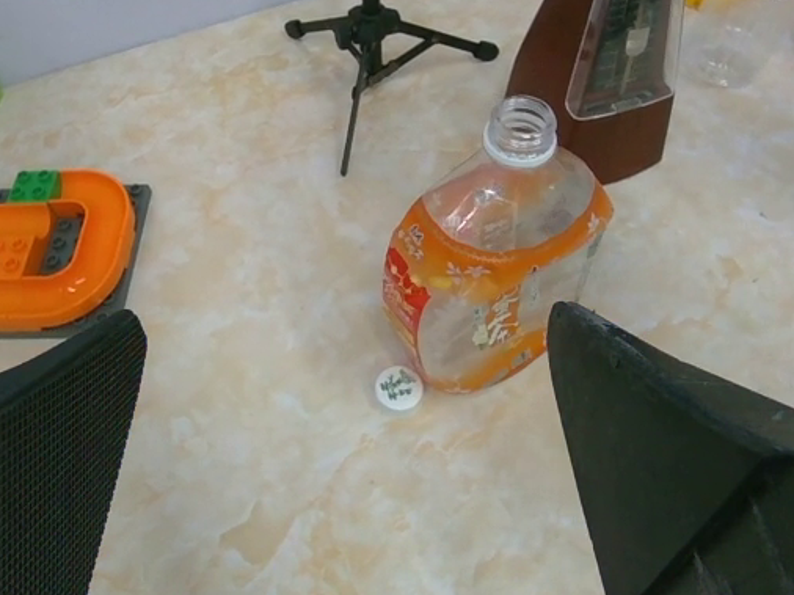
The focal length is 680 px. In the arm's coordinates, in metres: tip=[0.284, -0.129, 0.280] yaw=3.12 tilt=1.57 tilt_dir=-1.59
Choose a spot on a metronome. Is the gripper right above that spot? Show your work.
Metronome: at (612, 27)
Spot straight below the gripper: (380, 592)
Gap right in the picture ~ 0.157 m
Gap up in the picture ~ 0.289 m
Picture right, in the arm's axes = (cos(yaw), sin(yaw)) = (cos(3.12), sin(3.12)) = (-1.000, 0.022)
Picture up, in the arm's axes = (-sin(yaw), cos(yaw)) = (-0.022, -1.000)
Move = gap right * picture right + gap up * picture up = 0.157 * (-1.000, 0.022) + 0.289 * (-0.022, -1.000) = (-0.163, -0.286) m
New position = tip + move = (0.284, -0.129) + (-0.163, -0.286) = (0.121, -0.415) m
Distance to move = sqrt((-0.163)**2 + (-0.286)**2) = 0.329 m
Lined up (within 0.02 m)? 0.329 >= 0.02, so no
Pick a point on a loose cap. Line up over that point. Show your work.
Loose cap: at (397, 388)
Spot straight below the gripper: (380, 592)
Gap right in the picture ~ 0.014 m
Gap up in the picture ~ 0.110 m
Picture right, in the arm's axes = (cos(yaw), sin(yaw)) = (cos(3.12), sin(3.12)) = (-1.000, 0.022)
Picture up, in the arm's axes = (-sin(yaw), cos(yaw)) = (-0.022, -1.000)
Move = gap right * picture right + gap up * picture up = 0.014 * (-1.000, 0.022) + 0.110 * (-0.022, -1.000) = (-0.016, -0.110) m
New position = tip + move = (0.284, -0.129) + (-0.016, -0.110) = (0.268, -0.239) m
Distance to move = sqrt((-0.016)**2 + (-0.110)**2) = 0.111 m
Lined up to begin with (within 0.02 m)? 0.111 >= 0.02, so no
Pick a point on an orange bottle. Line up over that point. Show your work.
Orange bottle: at (495, 270)
Spot straight below the gripper: (380, 592)
Gap right in the picture ~ 0.059 m
Gap up in the picture ~ 0.103 m
Picture right, in the arm's axes = (cos(yaw), sin(yaw)) = (cos(3.12), sin(3.12)) = (-1.000, 0.022)
Picture up, in the arm's axes = (-sin(yaw), cos(yaw)) = (-0.022, -1.000)
Move = gap right * picture right + gap up * picture up = 0.059 * (-1.000, 0.022) + 0.103 * (-0.022, -1.000) = (-0.061, -0.102) m
New position = tip + move = (0.284, -0.129) + (-0.061, -0.102) = (0.223, -0.231) m
Distance to move = sqrt((-0.061)**2 + (-0.102)**2) = 0.119 m
Lined up to begin with (within 0.02 m)? 0.119 >= 0.02, so no
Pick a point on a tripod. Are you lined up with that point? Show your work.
Tripod: at (369, 19)
Spot straight below the gripper: (380, 592)
Gap right in the picture ~ 0.004 m
Gap up in the picture ~ 0.380 m
Picture right, in the arm's axes = (cos(yaw), sin(yaw)) = (cos(3.12), sin(3.12)) = (-1.000, 0.022)
Picture up, in the arm's axes = (-sin(yaw), cos(yaw)) = (-0.022, -1.000)
Move = gap right * picture right + gap up * picture up = 0.004 * (-1.000, 0.022) + 0.380 * (-0.022, -1.000) = (-0.012, -0.380) m
New position = tip + move = (0.284, -0.129) + (-0.012, -0.380) = (0.272, -0.509) m
Distance to move = sqrt((-0.012)**2 + (-0.380)**2) = 0.380 m
Lined up (within 0.02 m)? 0.380 >= 0.02, so no
